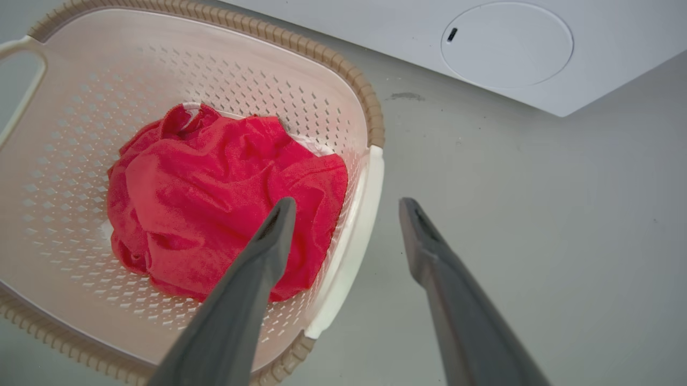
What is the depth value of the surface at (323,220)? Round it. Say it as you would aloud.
Twenty-eight centimetres
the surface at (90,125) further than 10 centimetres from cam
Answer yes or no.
Yes
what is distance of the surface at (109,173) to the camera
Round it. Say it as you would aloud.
Thirty-one centimetres
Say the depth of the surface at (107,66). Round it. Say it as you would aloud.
Twenty-seven centimetres
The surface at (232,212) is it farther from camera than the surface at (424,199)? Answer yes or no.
No
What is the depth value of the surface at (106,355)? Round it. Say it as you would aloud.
Sixteen centimetres
